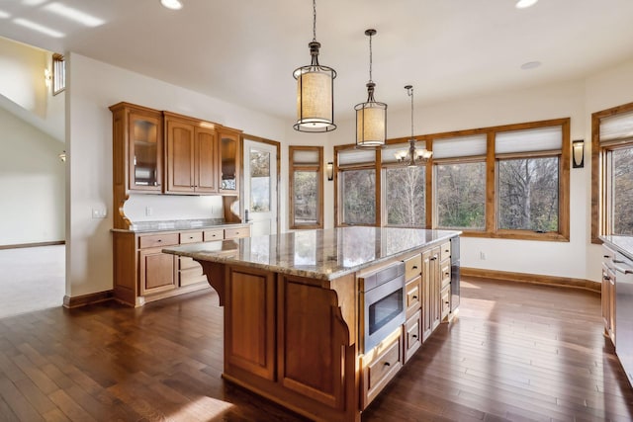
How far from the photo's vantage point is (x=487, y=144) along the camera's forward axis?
529 cm

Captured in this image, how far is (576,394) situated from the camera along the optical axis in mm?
2037

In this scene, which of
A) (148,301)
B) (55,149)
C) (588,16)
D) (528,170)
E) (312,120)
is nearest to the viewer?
(312,120)

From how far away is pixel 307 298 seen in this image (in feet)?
5.75

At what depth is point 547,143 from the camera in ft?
16.0

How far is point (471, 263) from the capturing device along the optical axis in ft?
17.9

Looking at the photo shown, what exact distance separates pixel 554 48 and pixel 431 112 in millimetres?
2168

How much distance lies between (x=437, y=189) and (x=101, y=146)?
16.8ft

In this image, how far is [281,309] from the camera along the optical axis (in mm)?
1846

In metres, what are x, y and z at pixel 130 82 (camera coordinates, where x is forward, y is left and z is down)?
(4.24, 2.41, -1.66)

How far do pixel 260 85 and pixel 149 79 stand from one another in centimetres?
148

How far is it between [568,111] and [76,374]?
248 inches

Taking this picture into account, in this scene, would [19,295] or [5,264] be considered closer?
[19,295]

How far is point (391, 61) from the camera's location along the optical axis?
3932 mm

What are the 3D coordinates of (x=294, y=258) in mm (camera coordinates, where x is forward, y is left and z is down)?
(1722, 117, 249)

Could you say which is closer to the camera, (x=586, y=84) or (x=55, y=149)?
(x=586, y=84)

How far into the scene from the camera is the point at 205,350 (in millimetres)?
2664

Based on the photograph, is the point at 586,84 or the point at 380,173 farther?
the point at 380,173

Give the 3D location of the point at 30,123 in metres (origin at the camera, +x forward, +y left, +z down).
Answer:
(8.36, 7.28, -2.24)

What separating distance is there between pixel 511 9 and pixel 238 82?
10.8ft

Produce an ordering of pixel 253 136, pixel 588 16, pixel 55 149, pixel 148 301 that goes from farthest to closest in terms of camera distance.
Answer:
1. pixel 55 149
2. pixel 253 136
3. pixel 148 301
4. pixel 588 16

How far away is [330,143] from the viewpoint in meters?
6.84

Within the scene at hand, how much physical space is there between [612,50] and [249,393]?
508 centimetres
